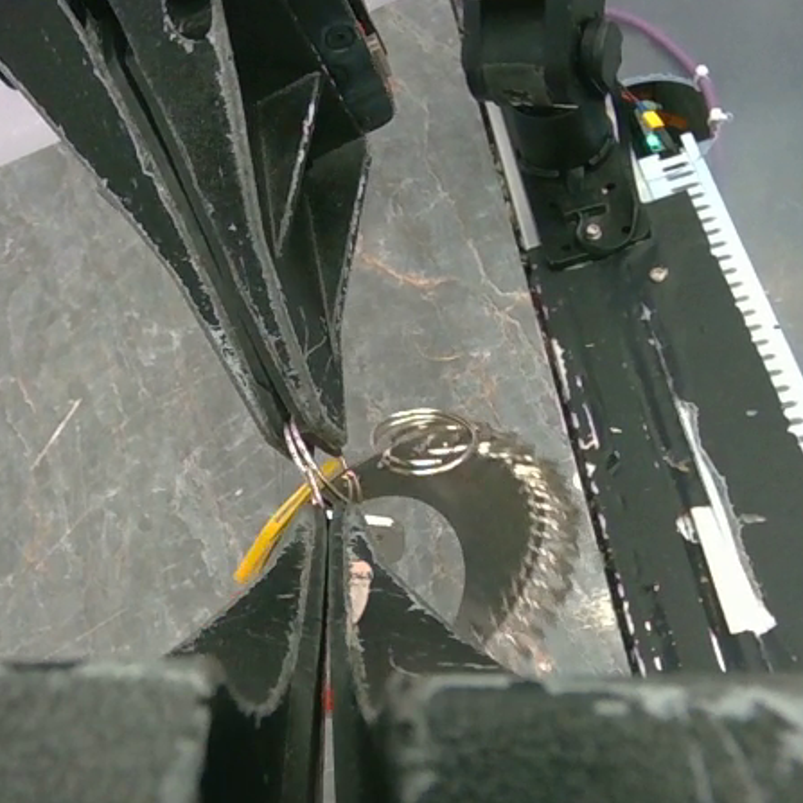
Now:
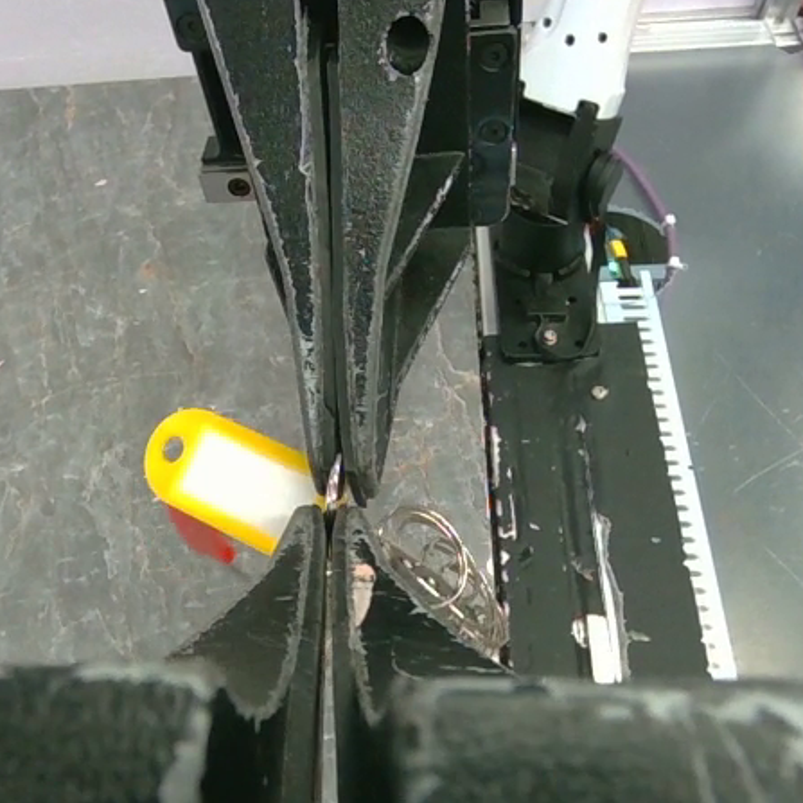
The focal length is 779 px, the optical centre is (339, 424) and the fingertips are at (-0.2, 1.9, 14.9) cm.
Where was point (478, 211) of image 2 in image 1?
[365, 117]
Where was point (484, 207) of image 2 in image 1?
[370, 112]
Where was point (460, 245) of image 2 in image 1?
[359, 158]
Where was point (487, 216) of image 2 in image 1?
[377, 119]
